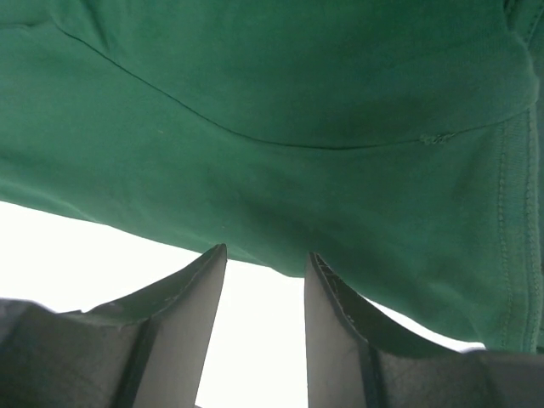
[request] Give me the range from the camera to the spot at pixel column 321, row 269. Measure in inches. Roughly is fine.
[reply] 5
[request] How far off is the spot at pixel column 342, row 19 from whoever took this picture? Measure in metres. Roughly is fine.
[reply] 0.12
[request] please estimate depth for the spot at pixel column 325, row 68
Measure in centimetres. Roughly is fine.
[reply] 13
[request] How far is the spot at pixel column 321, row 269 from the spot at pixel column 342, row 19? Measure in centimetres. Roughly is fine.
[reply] 9
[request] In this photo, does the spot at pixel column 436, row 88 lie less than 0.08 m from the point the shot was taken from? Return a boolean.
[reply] false
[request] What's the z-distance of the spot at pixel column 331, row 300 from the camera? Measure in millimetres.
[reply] 102
